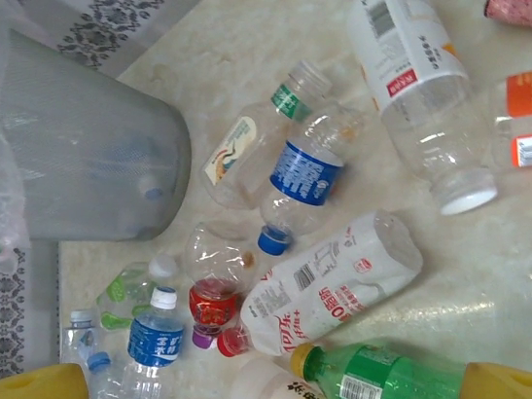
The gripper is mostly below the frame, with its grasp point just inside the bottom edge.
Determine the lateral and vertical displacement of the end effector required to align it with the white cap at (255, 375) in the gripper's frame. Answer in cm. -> 1.5 cm left, 20.1 cm down
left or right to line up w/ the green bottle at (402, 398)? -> right
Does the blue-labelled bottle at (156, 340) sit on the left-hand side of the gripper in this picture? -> yes
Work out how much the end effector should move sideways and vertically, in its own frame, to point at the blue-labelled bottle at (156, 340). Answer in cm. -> 13.8 cm left, 23.7 cm down
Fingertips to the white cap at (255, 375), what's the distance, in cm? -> 28.4 cm
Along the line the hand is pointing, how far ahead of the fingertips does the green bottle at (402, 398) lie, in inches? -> 4.7 in
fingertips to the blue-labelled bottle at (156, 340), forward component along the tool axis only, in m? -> 0.290 m
